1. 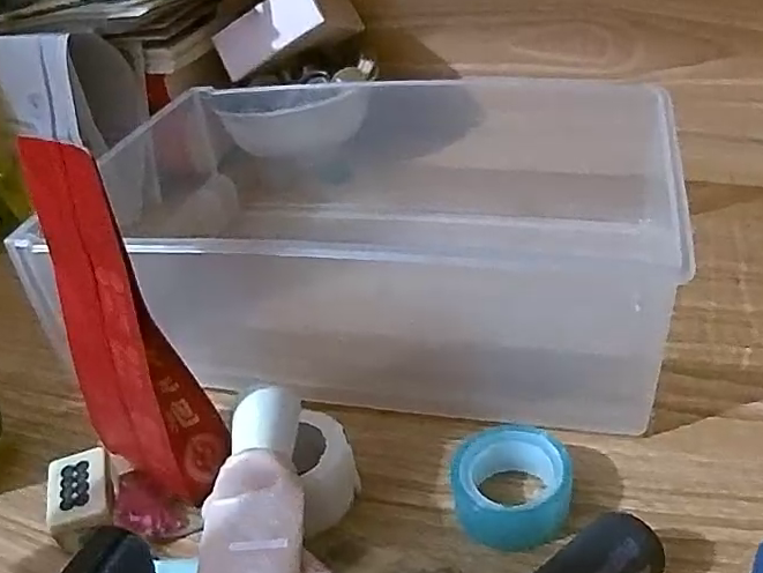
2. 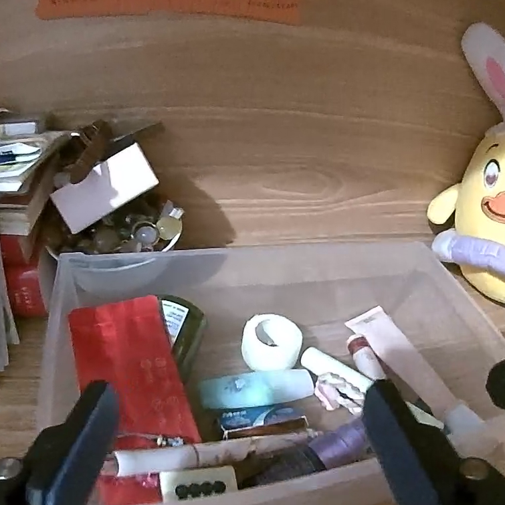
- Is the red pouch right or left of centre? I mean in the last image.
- left
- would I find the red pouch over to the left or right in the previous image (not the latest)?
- left
